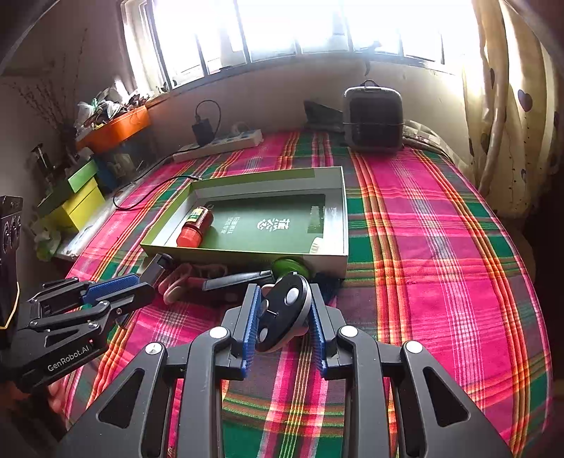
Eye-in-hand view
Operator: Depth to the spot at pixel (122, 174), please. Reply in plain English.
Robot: The camera is separated from the spot at pixel (122, 174) by 549 millimetres.
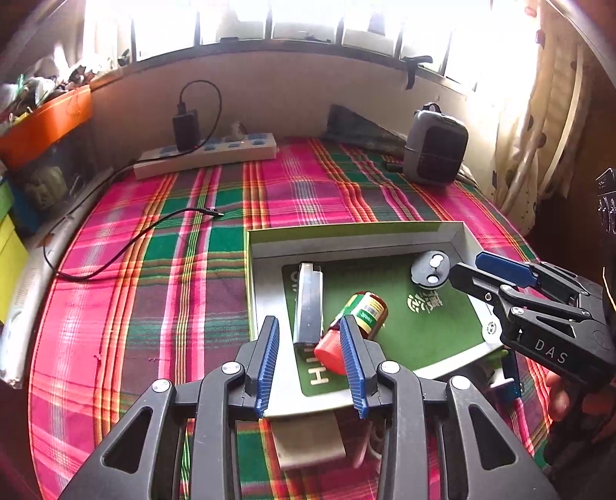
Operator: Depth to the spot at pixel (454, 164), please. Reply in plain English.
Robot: The camera is separated from the spot at pixel (454, 164) by 336 millimetres.
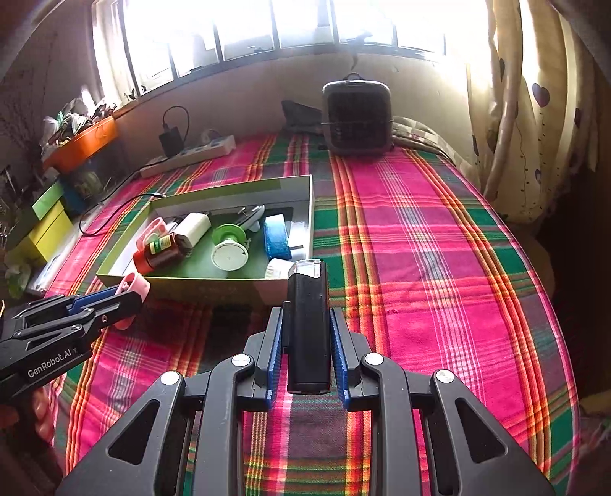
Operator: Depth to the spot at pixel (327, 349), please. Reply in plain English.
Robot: The camera is separated from the spot at pixel (327, 349) by 96 millimetres.
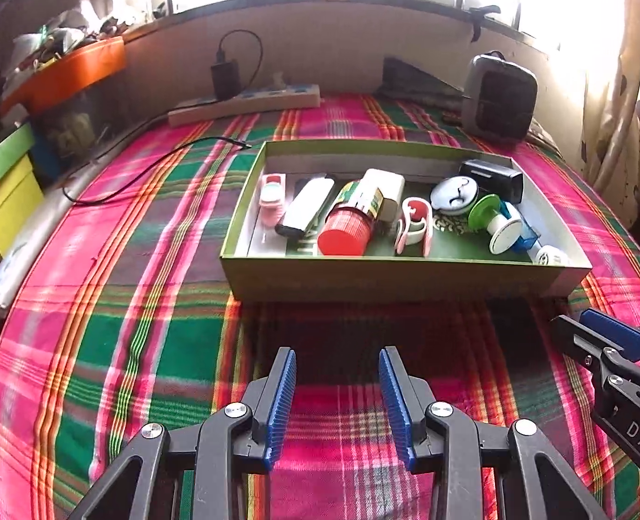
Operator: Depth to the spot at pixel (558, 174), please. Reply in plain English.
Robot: The camera is separated from the spot at pixel (558, 174) by 305 millimetres.
